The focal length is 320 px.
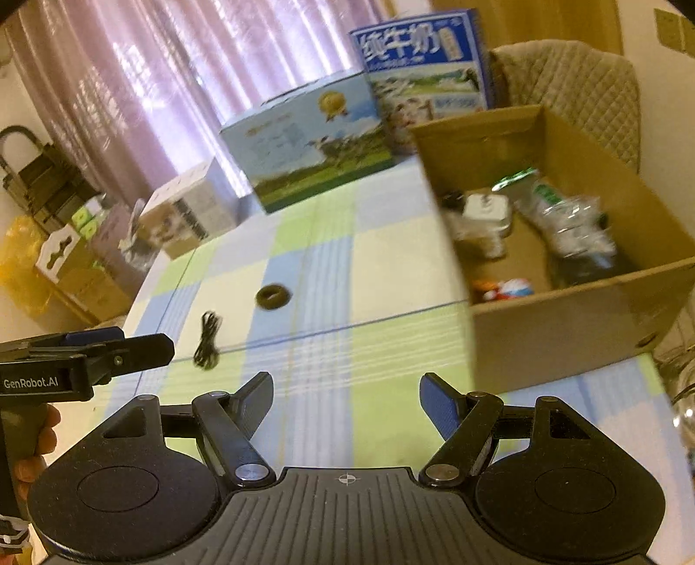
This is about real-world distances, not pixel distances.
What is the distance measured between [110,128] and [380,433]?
1.909m

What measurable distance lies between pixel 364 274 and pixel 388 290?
4.8cm

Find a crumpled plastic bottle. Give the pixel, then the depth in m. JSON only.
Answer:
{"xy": [574, 221], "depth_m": 0.260}

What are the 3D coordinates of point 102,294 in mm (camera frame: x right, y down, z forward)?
(-1019, -25, 1081)

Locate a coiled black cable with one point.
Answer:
(207, 335)

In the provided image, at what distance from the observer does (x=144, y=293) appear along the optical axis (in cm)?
62.0

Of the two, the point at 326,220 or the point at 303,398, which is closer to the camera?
the point at 303,398

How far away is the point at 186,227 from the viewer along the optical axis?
0.613m

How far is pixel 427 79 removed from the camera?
0.454 metres

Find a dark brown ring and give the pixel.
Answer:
(273, 296)

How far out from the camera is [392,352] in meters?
0.338

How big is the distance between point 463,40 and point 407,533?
1.891 ft

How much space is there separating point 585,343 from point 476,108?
0.442 meters

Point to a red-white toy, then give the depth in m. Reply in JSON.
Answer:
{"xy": [506, 288], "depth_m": 0.287}

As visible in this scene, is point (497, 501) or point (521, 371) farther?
point (521, 371)

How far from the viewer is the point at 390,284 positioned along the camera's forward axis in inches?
15.85

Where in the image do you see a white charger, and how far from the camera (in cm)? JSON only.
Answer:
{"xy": [484, 212], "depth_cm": 38.1}

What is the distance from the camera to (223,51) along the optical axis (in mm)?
1048

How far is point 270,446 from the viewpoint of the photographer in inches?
12.13

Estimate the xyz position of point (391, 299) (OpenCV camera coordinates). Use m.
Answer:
(0.053, -0.001, 0.385)

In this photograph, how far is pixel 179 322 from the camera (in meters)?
0.505

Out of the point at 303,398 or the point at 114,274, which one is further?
the point at 114,274

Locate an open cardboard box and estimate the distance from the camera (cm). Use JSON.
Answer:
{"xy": [565, 335], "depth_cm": 19.5}
